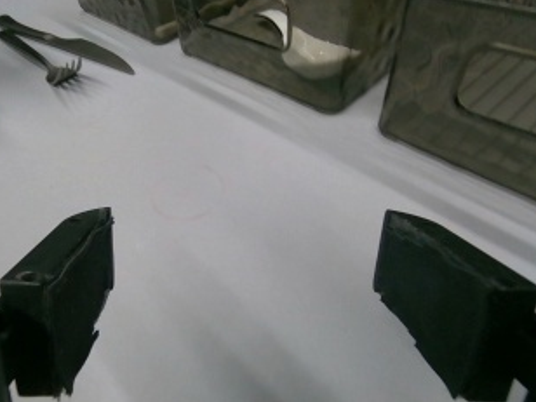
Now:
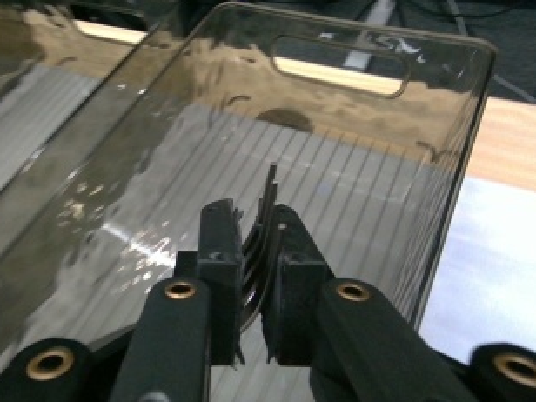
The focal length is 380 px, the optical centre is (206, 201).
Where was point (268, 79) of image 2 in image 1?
out of view
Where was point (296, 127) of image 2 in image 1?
out of view
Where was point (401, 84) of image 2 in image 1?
out of view
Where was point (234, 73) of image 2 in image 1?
out of view
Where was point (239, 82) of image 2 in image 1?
out of view
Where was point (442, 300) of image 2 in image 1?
out of view
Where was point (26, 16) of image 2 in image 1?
out of view
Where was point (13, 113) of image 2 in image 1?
out of view
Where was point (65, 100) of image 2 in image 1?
out of view
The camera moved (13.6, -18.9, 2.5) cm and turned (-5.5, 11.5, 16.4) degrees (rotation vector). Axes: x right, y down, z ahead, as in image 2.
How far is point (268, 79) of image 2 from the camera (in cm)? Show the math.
Same point in image 1: out of view, so can't triangulate
Estimated depth: about 26.4 cm
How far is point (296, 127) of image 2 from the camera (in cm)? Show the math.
Same point in image 1: out of view, so can't triangulate
Estimated depth: about 26.6 cm
